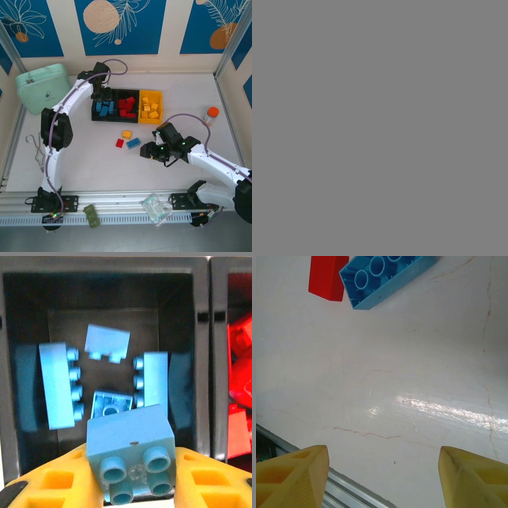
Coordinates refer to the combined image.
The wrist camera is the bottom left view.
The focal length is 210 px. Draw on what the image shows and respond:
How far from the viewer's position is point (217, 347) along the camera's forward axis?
0.12 m

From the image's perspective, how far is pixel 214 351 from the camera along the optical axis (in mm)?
118

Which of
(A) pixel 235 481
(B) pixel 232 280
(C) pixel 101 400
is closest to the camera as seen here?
(A) pixel 235 481

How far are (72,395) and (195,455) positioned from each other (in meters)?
0.11

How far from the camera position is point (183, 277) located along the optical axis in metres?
0.12

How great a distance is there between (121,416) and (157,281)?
89 millimetres

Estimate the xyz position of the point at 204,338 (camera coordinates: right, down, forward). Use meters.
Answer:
(0.046, -0.025, 0.118)

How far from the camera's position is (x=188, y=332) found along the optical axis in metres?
0.12

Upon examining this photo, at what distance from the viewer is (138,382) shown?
167 millimetres

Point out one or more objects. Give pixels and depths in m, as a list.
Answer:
- light blue lego [131,453]: 0.075 m

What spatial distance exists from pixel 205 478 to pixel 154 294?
0.13m

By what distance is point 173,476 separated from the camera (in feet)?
0.22

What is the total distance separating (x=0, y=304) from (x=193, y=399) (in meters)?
0.12

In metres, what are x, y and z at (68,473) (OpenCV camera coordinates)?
(-0.020, 0.032, 0.072)

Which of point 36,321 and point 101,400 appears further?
point 101,400

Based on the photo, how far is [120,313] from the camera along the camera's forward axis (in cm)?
18.5

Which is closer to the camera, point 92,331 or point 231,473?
point 231,473

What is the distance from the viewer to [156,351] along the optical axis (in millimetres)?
192
